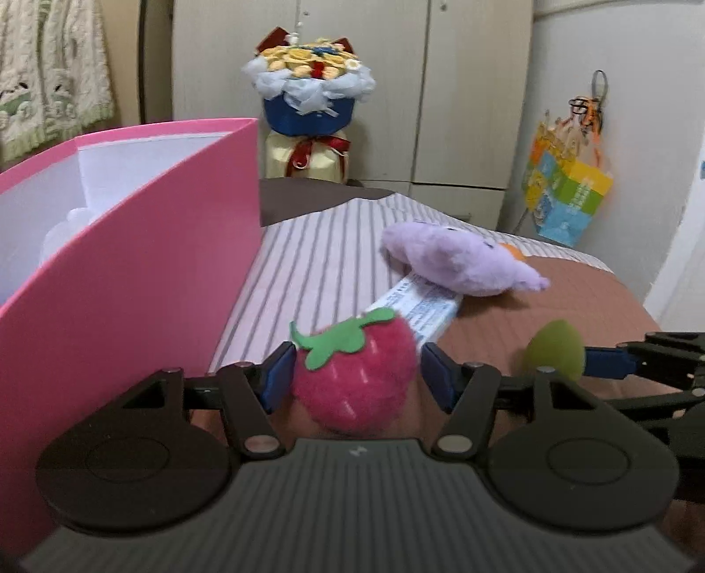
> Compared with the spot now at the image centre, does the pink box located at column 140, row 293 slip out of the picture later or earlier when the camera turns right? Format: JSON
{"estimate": "earlier"}
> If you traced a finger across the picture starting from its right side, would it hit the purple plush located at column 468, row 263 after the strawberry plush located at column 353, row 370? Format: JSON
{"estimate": "no"}
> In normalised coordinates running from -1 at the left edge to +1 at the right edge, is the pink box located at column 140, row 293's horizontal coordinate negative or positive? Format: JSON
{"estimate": "negative"}
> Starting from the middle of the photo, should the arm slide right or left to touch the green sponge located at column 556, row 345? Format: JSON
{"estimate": "right"}
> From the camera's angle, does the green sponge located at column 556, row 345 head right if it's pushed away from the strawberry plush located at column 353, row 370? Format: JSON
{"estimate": "yes"}
